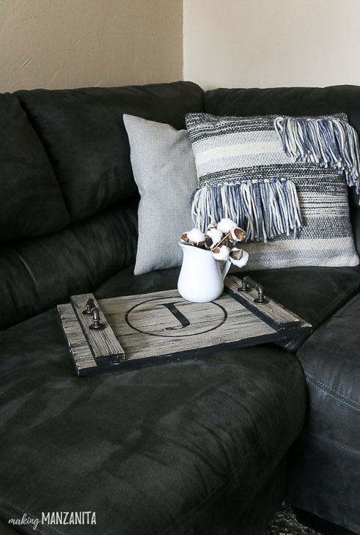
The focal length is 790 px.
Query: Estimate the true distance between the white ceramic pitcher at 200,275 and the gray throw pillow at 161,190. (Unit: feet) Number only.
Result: 1.2
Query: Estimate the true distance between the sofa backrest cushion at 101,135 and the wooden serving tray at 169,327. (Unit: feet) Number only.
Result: 2.1
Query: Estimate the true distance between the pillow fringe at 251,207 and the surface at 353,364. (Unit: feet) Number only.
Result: 1.8
